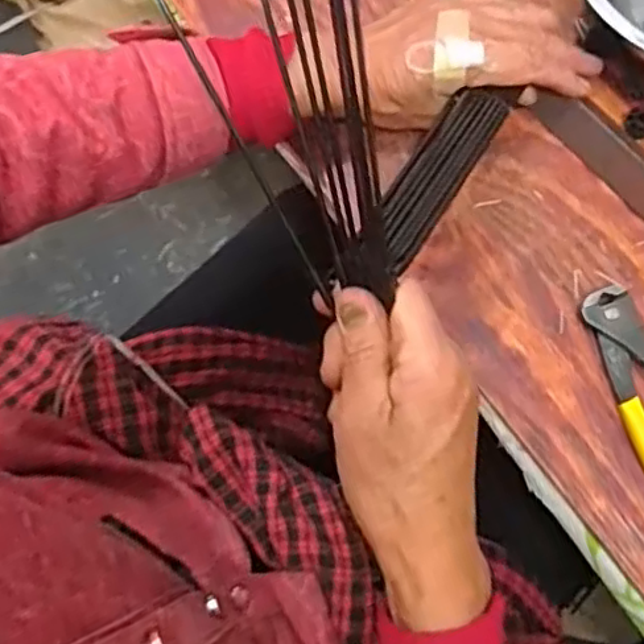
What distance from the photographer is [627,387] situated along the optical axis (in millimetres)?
417

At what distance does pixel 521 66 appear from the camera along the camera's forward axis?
415 millimetres

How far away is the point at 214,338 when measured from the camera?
0.635m

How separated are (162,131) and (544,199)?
22.4 cm

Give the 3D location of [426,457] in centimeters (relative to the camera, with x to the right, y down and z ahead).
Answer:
(4.5, 5.3, 32.6)

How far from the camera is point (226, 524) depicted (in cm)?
54.1

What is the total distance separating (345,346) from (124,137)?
156mm

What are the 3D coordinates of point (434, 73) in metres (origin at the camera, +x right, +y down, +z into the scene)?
(0.065, -0.142, 0.414)

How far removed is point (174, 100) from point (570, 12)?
0.896 ft

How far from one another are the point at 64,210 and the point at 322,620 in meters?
0.298

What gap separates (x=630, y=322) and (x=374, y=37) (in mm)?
223

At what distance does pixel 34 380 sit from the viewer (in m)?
0.591

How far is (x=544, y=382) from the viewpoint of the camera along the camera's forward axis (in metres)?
0.432

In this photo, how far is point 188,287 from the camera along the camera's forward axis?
2.302 ft

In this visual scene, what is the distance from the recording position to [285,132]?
1.447 feet

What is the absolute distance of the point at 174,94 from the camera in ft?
1.304

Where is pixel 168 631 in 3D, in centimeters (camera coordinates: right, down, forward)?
(-6.0, 12.4, 35.6)
